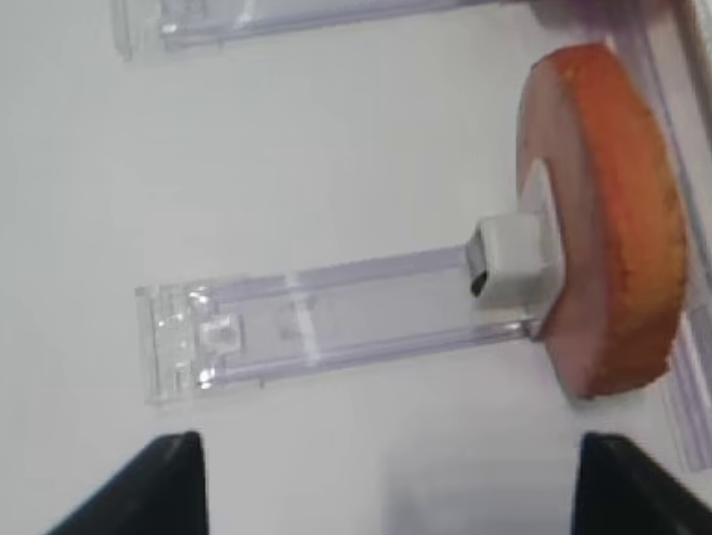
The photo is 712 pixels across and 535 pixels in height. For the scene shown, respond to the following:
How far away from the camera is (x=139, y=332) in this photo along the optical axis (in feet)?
0.994

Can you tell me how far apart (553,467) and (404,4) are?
0.576 feet

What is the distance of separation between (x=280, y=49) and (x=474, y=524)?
181 millimetres

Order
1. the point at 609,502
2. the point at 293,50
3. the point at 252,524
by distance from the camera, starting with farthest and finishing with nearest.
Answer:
the point at 293,50
the point at 252,524
the point at 609,502

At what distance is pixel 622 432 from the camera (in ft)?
0.948

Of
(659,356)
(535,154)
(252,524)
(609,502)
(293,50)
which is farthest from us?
(293,50)

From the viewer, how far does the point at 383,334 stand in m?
0.300

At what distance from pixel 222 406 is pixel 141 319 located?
0.041 meters

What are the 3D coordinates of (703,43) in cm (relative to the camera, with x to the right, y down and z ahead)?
(12.5, -8.1, 32.4)

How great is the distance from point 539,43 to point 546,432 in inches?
5.64

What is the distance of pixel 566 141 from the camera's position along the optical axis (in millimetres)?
229

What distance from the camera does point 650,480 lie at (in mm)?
100

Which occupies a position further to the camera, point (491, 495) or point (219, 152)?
point (219, 152)

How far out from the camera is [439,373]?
0.295 metres

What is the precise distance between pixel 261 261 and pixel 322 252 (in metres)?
0.021

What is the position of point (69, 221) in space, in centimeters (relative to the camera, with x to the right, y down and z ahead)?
(-9.9, -1.6, 31.6)

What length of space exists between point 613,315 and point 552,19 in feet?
0.527

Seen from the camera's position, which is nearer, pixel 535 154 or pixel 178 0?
pixel 535 154

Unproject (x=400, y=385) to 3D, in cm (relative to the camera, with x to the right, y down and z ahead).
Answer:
(1.4, 3.9, 29.5)

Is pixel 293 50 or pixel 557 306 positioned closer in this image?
pixel 557 306

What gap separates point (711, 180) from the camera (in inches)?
12.40

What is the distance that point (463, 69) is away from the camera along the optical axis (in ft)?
1.084

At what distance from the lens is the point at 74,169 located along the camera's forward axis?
32.3cm
